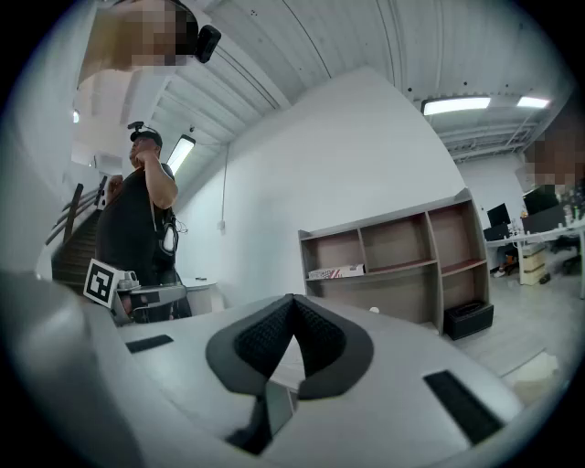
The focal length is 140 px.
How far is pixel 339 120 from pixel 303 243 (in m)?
1.015

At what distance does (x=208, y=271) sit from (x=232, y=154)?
1.645m

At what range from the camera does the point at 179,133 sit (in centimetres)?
149.9

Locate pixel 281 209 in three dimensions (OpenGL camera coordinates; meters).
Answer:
(-0.092, 0.164, -1.058)

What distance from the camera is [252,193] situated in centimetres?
129.4

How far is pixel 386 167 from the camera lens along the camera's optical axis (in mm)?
687

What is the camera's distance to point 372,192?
71.8 cm

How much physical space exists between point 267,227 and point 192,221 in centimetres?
194.6

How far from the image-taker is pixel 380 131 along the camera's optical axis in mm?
719

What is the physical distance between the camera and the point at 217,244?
1529 mm

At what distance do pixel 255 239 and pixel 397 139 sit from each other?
1289 millimetres

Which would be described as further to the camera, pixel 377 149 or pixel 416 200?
pixel 377 149

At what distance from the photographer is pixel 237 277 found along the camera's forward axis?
4.047ft

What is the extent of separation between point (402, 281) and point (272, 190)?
110.5 centimetres

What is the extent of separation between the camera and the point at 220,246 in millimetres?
1473

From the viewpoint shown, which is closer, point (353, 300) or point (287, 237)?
point (353, 300)

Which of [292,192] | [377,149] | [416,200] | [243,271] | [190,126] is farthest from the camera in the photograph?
[190,126]

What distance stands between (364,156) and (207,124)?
2.148m

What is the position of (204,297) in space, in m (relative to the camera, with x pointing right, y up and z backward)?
(-0.880, -0.655, -1.141)

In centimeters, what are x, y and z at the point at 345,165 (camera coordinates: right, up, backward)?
(34.2, 42.7, -82.7)

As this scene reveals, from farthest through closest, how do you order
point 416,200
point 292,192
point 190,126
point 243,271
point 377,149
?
point 190,126, point 243,271, point 292,192, point 377,149, point 416,200

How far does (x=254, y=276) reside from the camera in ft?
3.640

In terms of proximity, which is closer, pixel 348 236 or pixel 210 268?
pixel 348 236
